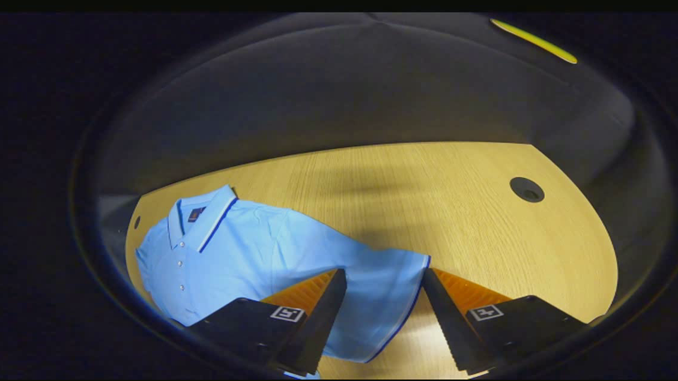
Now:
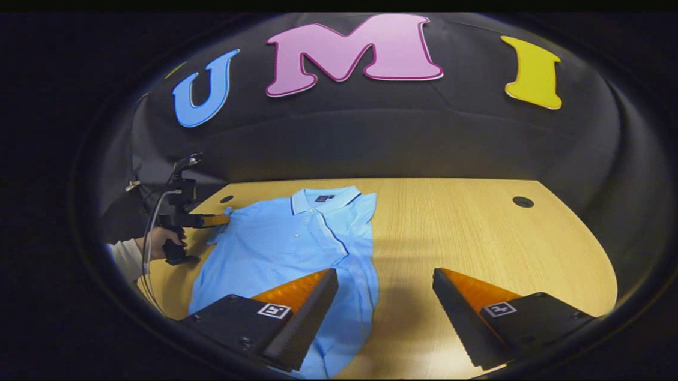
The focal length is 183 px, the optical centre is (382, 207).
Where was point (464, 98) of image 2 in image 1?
out of view
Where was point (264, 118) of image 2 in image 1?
out of view
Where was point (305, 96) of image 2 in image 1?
out of view
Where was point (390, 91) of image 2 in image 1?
out of view
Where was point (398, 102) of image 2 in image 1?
out of view
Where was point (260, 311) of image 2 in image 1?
on the gripper
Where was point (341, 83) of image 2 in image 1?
out of view
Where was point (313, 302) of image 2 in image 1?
on the gripper
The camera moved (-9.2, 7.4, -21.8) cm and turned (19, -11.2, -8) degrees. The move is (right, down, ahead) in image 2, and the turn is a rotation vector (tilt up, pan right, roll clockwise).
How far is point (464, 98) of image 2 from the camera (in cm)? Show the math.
Same point in image 1: out of view, so can't triangulate
Estimated depth ≈ 29.5 cm
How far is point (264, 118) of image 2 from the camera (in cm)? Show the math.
Same point in image 1: out of view, so can't triangulate
Estimated depth ≈ 34.7 cm
